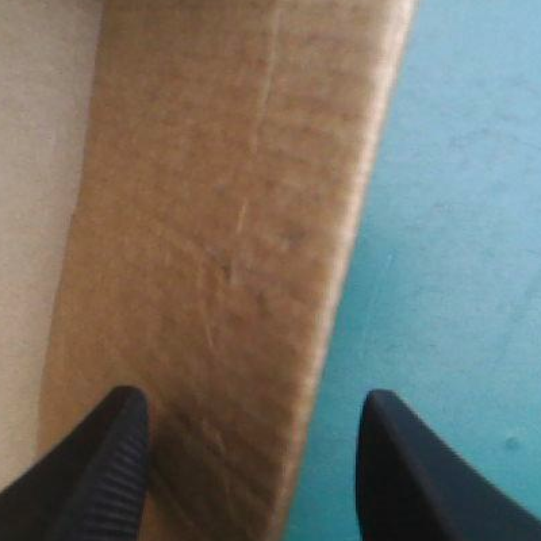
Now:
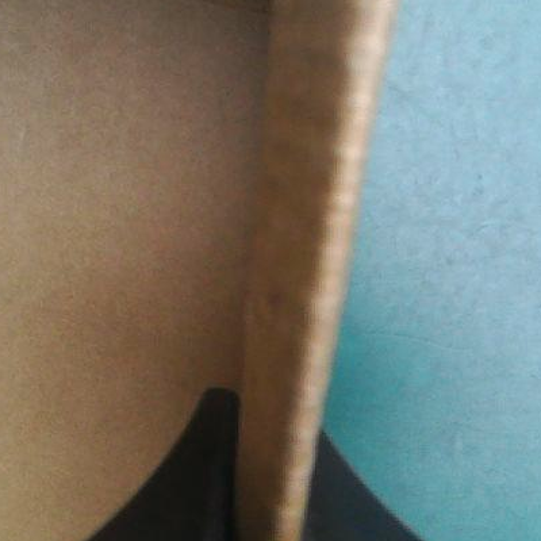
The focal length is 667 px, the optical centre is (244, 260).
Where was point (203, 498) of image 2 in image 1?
on the gripper
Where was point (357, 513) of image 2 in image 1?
on the gripper
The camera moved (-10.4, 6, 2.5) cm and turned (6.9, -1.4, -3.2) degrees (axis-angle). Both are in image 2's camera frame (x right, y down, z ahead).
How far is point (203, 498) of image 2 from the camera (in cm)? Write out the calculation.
In image 1: it moves with the camera, so can't triangulate
Estimated depth ≈ 8.2 cm
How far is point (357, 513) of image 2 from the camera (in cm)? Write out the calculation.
In image 1: it moves with the camera, so can't triangulate
Estimated depth ≈ 8.0 cm
